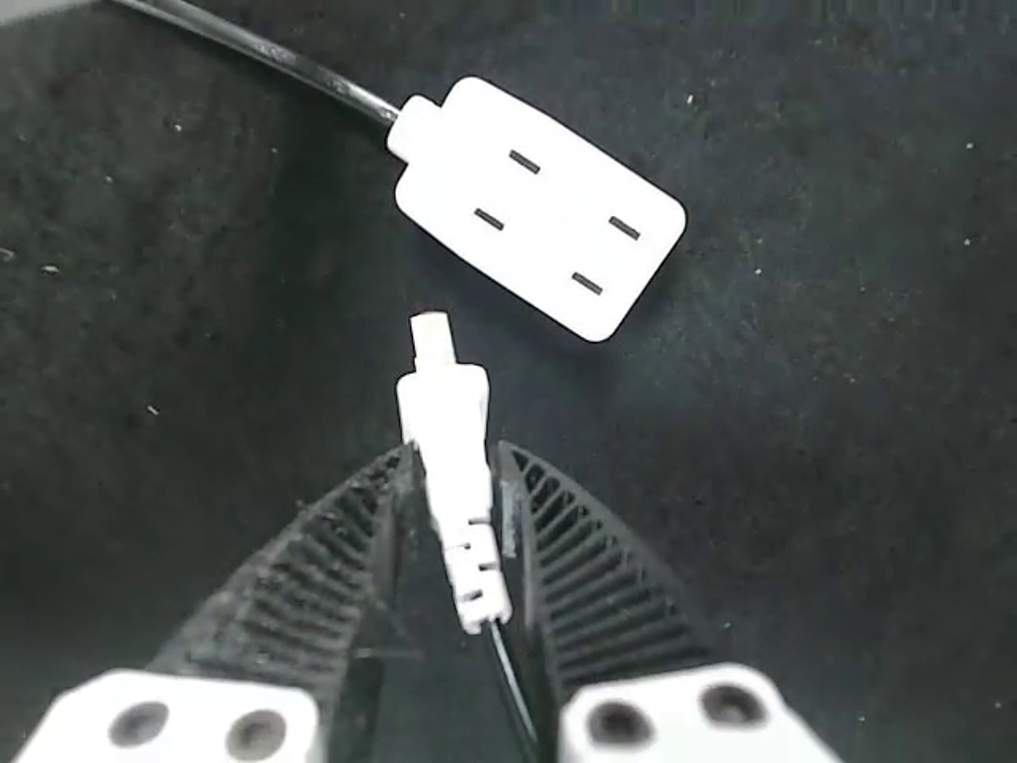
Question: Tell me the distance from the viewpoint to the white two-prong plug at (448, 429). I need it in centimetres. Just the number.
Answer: 12.3

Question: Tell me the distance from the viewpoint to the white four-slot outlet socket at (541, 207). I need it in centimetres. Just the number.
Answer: 13.0

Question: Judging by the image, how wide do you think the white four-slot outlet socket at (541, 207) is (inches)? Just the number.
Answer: 1.2

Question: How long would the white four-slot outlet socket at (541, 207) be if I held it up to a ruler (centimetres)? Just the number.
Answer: 5.5

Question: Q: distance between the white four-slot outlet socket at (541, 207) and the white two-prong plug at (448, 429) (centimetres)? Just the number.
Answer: 4.3

